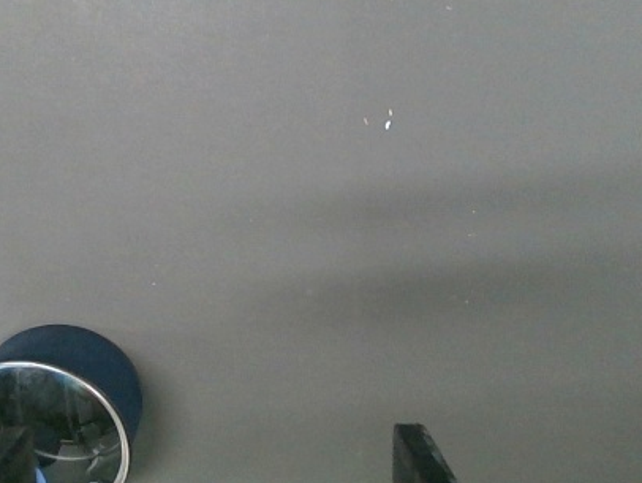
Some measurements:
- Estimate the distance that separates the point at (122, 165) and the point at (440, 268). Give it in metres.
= 0.302
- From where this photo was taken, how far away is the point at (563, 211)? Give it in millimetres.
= 570
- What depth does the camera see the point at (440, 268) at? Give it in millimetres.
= 578
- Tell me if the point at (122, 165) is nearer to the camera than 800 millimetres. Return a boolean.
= True
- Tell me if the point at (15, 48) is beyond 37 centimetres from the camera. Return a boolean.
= True
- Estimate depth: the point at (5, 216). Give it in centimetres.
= 53.0
